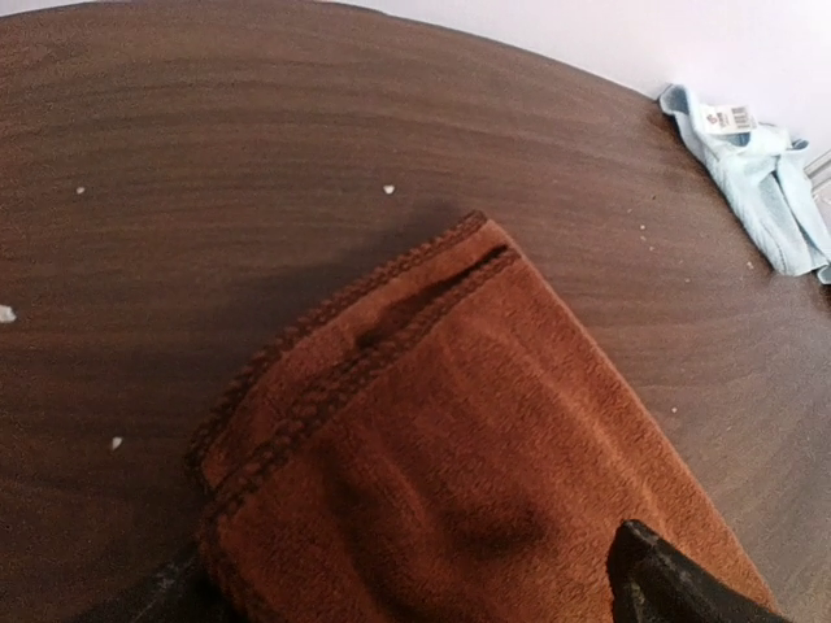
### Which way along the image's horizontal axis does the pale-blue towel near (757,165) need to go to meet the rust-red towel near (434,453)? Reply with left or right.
Left.

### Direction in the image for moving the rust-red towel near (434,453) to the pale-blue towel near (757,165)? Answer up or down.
Up.

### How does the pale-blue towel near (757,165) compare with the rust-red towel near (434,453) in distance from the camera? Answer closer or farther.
Farther.

